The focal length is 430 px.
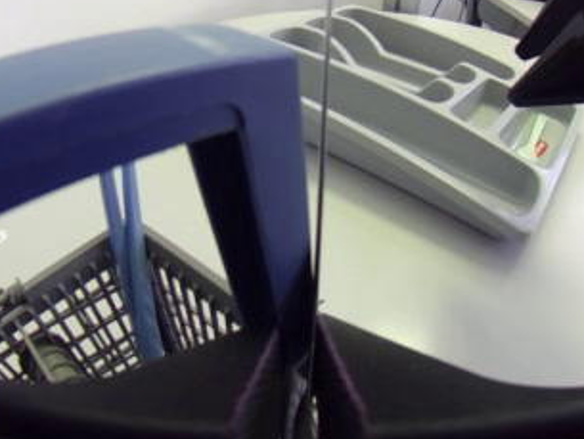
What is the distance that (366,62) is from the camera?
20.98 inches

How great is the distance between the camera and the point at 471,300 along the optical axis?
27.4 cm

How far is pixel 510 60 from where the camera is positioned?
1.964 feet

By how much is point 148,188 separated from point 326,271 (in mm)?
173

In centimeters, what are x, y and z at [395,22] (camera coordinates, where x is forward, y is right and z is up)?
(54.4, 14.2, 27.2)

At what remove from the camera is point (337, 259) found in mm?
303

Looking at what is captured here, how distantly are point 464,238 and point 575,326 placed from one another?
4.36 inches

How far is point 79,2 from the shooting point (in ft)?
1.706

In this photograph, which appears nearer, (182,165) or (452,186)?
(452,186)

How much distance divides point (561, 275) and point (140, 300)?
0.295m

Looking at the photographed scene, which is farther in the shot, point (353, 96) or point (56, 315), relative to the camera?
point (353, 96)

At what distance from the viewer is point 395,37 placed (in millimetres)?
554

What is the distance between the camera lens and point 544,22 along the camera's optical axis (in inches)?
9.64

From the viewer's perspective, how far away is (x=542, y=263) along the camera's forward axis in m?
0.295

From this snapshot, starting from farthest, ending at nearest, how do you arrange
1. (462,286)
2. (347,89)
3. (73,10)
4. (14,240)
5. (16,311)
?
(73,10)
(347,89)
(14,240)
(462,286)
(16,311)

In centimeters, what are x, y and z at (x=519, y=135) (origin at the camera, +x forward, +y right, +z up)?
(41.8, 24.6, 9.0)

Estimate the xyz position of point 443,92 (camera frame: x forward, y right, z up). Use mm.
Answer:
(417, 156, 130)

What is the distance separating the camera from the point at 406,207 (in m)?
0.342

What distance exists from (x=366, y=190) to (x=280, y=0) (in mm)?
642

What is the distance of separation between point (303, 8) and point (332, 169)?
2.182 feet

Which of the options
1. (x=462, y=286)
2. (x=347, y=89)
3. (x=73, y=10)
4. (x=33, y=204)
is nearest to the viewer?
(x=462, y=286)

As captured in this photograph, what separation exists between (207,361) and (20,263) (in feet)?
1.003

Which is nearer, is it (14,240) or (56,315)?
(56,315)
